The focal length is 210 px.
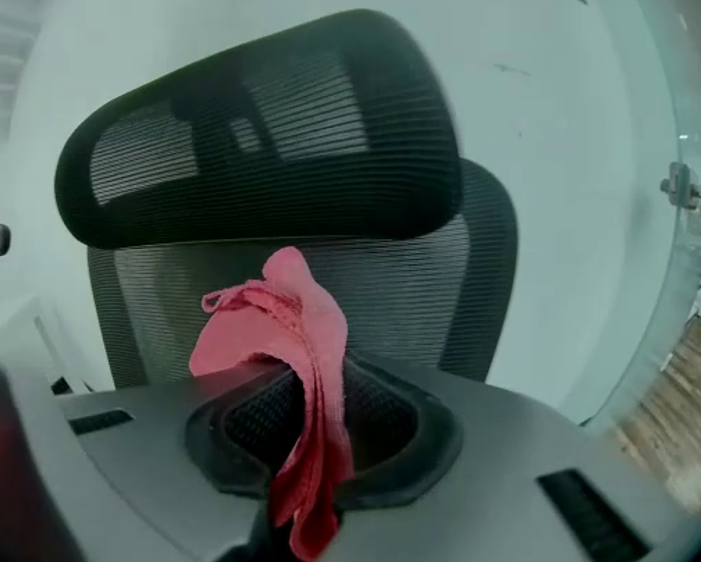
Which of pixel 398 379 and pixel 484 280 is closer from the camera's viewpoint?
pixel 398 379

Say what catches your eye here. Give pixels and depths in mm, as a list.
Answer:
- red cloth (323, 376): 94 mm

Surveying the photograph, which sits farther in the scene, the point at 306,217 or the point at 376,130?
the point at 306,217

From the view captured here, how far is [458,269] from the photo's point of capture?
0.180 meters

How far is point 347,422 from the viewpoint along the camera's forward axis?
10.1 cm

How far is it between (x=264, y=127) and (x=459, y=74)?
0.242 meters

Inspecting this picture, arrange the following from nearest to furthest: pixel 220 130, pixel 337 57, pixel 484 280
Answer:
pixel 337 57
pixel 220 130
pixel 484 280

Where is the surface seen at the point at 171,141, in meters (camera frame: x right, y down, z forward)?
(-0.130, -0.098, 0.100)

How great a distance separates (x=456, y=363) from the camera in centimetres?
19.7

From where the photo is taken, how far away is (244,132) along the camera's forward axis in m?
0.101

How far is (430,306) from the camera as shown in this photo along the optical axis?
0.187m

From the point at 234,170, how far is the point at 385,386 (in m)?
0.147

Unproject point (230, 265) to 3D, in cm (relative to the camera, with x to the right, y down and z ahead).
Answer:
(-11.2, -1.3, 17.7)

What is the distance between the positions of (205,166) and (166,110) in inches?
2.58

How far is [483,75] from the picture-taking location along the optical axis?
6.33 inches

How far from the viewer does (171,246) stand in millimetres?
174

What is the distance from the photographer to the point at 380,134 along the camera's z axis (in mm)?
86

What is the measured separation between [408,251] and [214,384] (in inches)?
6.38
